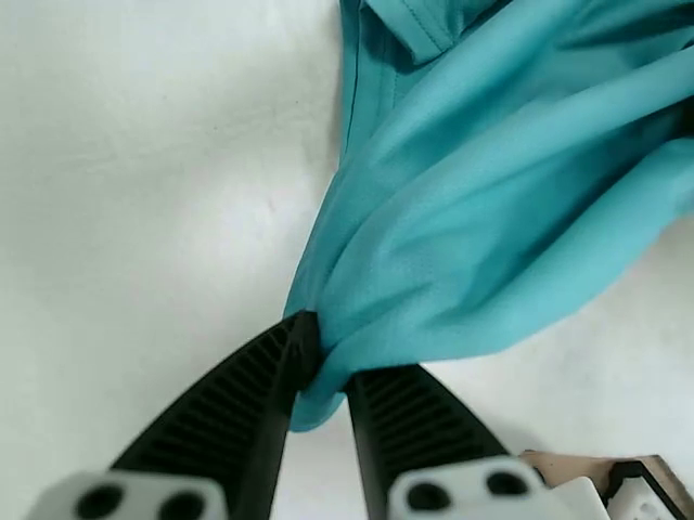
Input: Camera-to-surface at (296, 252) range?
Output: 10.5 inches
Input: Work out how far the surface at (515, 498) is from the camera's viewpoint.
Output: 2.9 inches
Input: How far does the surface at (296, 501) lie from the point of view of this shot?
Output: 11.8 inches
Input: What distance separates the surface at (190, 46) from the camera?
Output: 9.9 inches
Input: Tell me: the surface at (283, 218) or the surface at (620, 17), which is nearer the camera?
Output: the surface at (620, 17)
